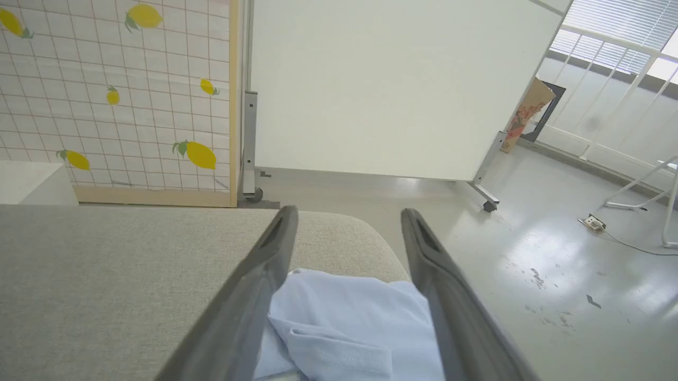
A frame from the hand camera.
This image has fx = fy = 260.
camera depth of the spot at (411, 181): 1434 millimetres
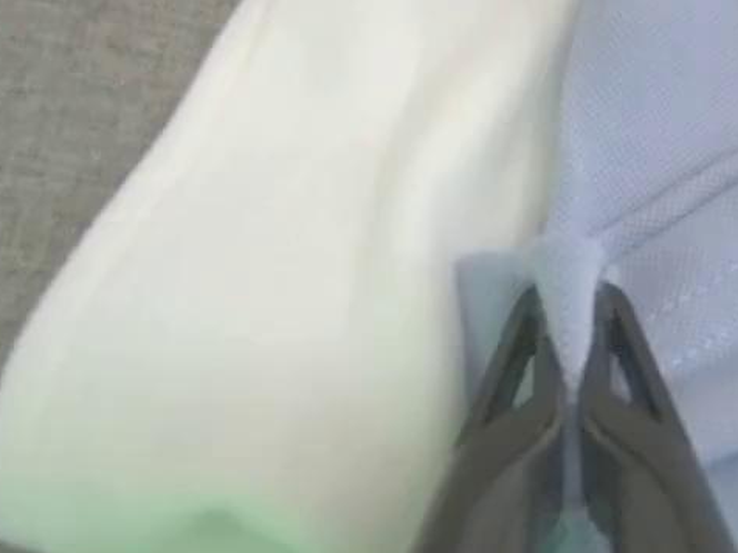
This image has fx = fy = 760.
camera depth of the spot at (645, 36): 119 millimetres
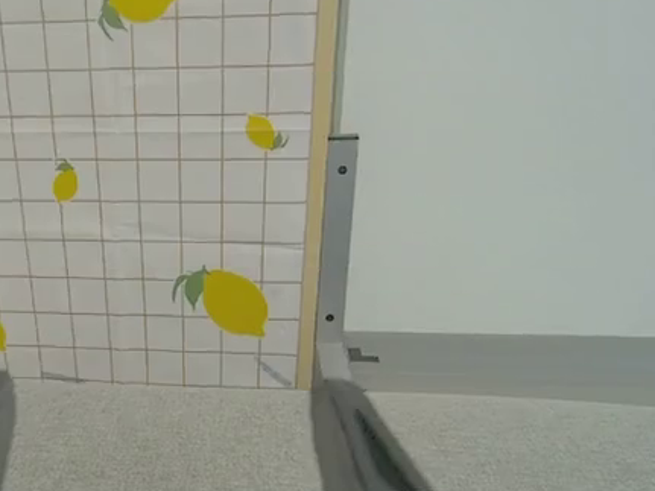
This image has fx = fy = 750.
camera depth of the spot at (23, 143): 856 millimetres
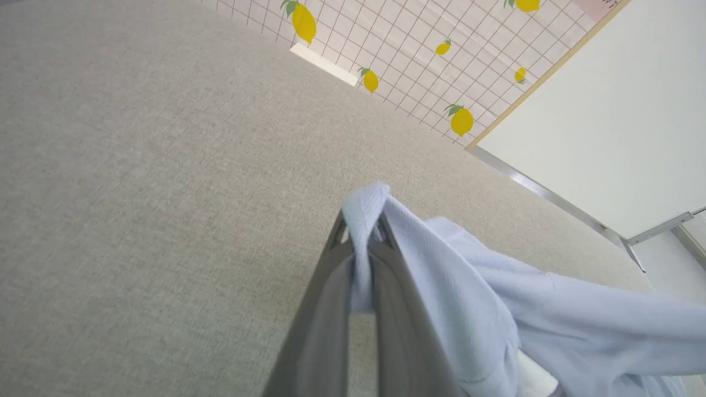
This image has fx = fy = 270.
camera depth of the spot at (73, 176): 160 millimetres
